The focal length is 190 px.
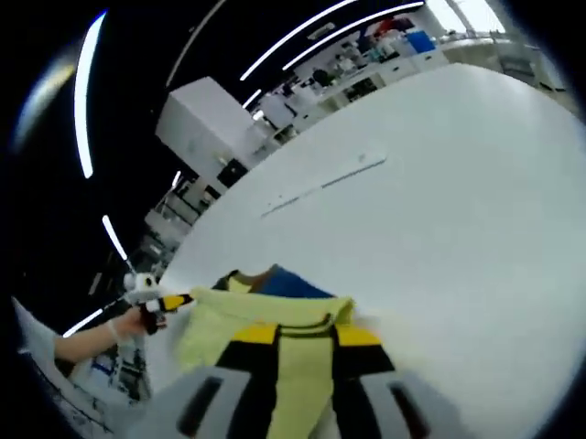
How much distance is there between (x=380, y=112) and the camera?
15.22 inches

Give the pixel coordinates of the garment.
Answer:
(265,325)

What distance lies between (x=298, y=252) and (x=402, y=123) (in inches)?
12.16

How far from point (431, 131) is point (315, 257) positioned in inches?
10.21

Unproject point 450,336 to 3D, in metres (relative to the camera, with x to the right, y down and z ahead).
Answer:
(0.093, 0.063, 0.082)

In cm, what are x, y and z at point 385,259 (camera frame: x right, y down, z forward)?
(7.2, 2.1, 15.7)

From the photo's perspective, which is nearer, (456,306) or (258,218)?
(456,306)

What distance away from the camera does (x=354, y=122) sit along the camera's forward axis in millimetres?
456

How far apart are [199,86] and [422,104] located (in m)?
3.42

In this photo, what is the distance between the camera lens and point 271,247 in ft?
1.01

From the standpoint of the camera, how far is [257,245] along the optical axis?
348mm

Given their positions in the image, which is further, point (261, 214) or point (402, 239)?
point (261, 214)

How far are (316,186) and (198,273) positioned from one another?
43.7cm

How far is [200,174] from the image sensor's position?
285.2 centimetres

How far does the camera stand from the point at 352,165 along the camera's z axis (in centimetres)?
30.0

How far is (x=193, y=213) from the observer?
572.4 centimetres

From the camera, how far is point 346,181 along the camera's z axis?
0.932 feet
